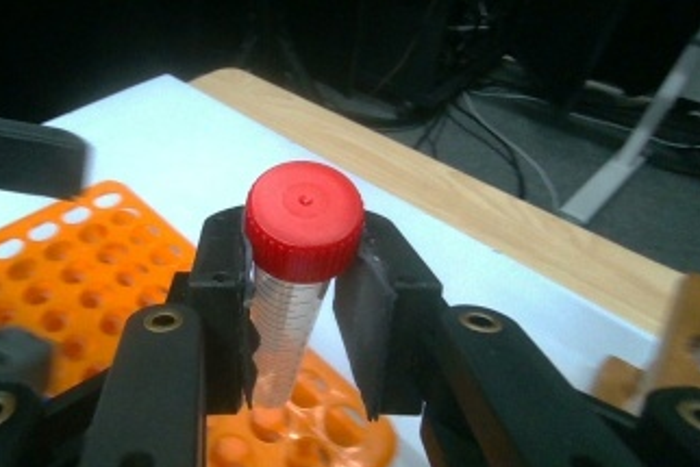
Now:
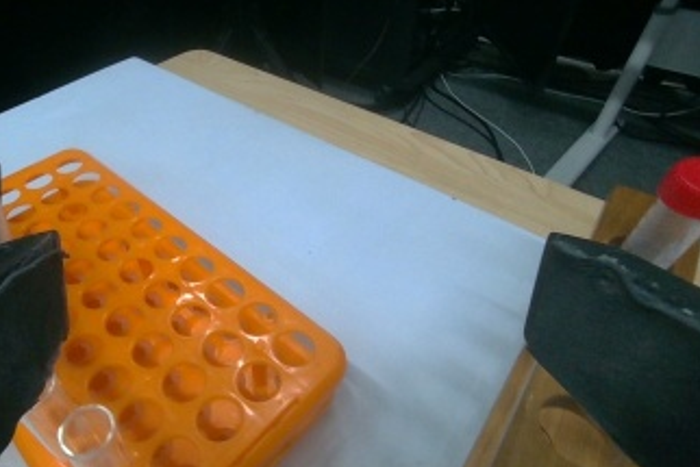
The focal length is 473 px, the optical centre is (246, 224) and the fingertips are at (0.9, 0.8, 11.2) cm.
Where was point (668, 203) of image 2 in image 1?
out of view
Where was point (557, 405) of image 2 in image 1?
out of view
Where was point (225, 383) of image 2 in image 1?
[272, 461]
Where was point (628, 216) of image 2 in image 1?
out of view
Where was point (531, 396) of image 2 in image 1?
out of view
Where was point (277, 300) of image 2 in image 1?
[326, 369]
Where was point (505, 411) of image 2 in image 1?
out of view
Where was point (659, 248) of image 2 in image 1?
out of view
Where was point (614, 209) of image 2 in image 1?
[689, 300]
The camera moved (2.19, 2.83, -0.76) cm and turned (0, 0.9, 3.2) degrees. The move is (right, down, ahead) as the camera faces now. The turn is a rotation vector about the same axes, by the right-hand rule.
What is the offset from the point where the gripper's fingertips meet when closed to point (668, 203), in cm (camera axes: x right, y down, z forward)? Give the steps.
Match in image 1: out of view, so can't triangulate
Depth ≈ 15.8 cm
Right of the camera ≈ 14.3 cm
Down from the camera ≈ -0.7 cm
Offset = (right, down, depth) − fingertips = (14.3, -0.7, 15.8) − (0.9, 0.8, 11.2) = (13.4, -1.5, 4.6) cm
Between the fingers? no
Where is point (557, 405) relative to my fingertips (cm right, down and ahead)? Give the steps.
Match in image 1: out of view, so can't triangulate
Depth ≈ 14.5 cm
Right of the camera ≈ 9.7 cm
Down from the camera ≈ 5.6 cm
Offset = (right, down, depth) − fingertips = (9.7, 5.6, 14.5) − (0.9, 0.8, 11.2) = (8.8, 4.8, 3.3) cm
Between the fingers? no
